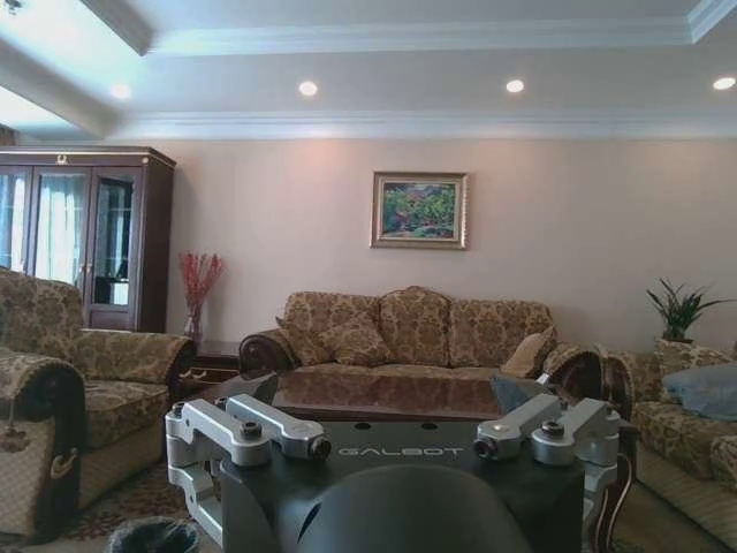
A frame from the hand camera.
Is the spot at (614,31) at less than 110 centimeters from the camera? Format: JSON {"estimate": false}
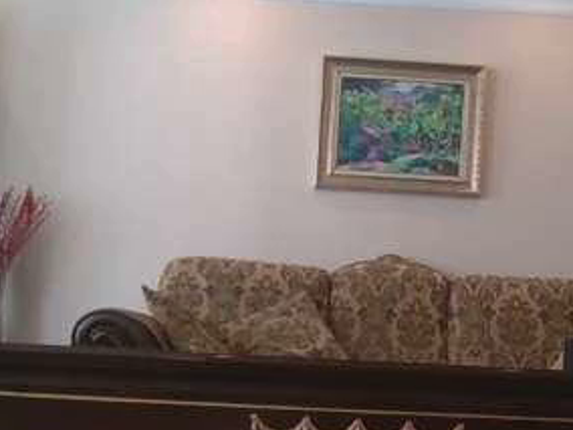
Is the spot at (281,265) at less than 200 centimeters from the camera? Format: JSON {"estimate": false}
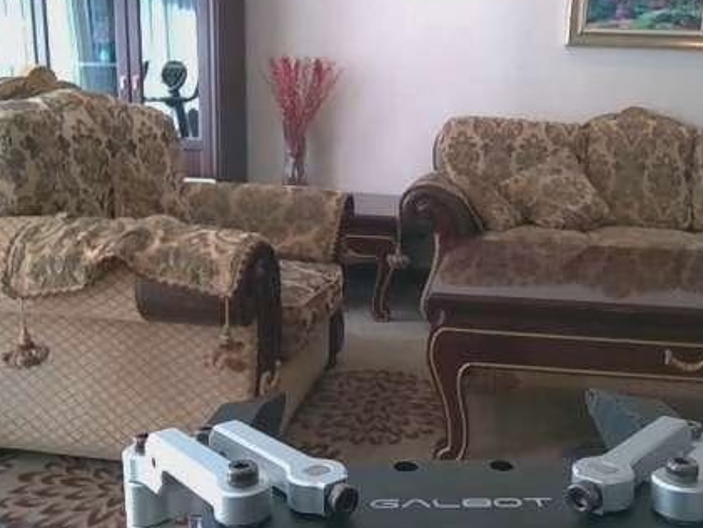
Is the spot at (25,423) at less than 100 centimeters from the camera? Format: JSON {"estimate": false}
